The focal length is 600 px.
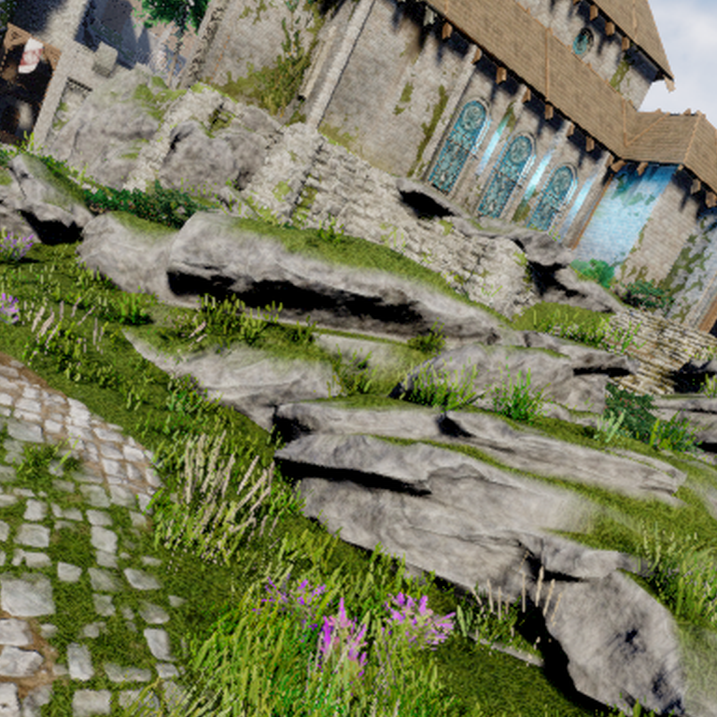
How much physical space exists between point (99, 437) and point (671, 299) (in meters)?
25.3

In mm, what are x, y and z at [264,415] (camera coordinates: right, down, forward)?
(-1762, 1033, 10708)

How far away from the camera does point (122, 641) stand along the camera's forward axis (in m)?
4.41

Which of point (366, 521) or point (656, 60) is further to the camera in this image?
point (656, 60)

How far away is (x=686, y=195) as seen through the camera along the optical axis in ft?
92.4

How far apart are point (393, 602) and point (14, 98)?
184 ft

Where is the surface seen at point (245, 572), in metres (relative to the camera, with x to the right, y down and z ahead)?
(-1.17, 2.17, 5.98)

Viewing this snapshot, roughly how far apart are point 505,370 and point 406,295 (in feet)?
9.57

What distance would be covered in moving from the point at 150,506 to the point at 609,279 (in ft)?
85.2

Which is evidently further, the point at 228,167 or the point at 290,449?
the point at 228,167

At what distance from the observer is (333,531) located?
312 inches

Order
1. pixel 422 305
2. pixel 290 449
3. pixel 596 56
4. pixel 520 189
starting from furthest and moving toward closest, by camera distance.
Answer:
pixel 596 56 → pixel 520 189 → pixel 422 305 → pixel 290 449

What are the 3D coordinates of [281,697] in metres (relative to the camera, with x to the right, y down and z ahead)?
(-0.64, 2.68, 4.72)

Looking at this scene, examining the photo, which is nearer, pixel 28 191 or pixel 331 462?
pixel 331 462

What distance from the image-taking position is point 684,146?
27500 millimetres

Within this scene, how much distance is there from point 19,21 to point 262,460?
54.0m

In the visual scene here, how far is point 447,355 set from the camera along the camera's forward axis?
33.0 ft

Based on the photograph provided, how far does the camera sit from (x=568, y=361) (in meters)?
10.5

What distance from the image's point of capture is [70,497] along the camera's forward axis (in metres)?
5.83

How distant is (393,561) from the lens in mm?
7683

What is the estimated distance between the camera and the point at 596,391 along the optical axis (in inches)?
473

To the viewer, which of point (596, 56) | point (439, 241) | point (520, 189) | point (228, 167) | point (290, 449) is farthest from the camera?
point (596, 56)

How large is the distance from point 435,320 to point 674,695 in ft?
26.2
